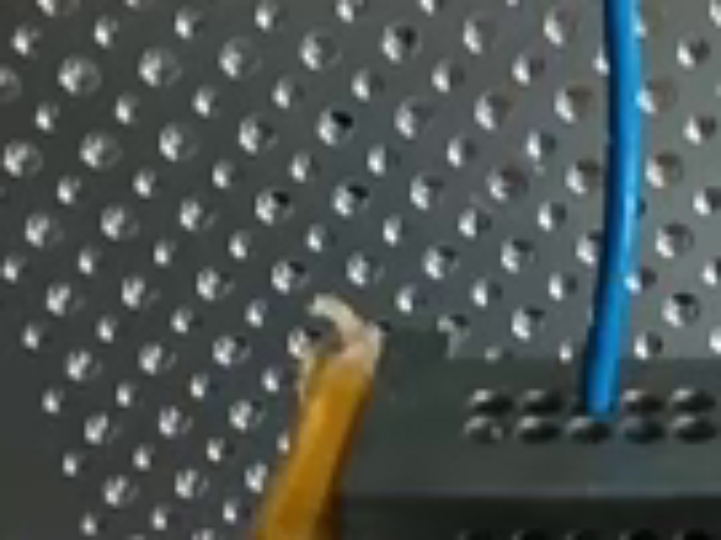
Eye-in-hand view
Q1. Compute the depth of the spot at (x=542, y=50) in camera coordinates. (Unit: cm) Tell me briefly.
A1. From the viewpoint of this photo, the spot at (x=542, y=50) is 38.5 centimeters away.

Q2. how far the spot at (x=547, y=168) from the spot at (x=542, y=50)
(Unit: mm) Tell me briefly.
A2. The straight-line distance between the spot at (x=547, y=168) and the spot at (x=542, y=50) is 31 millimeters.

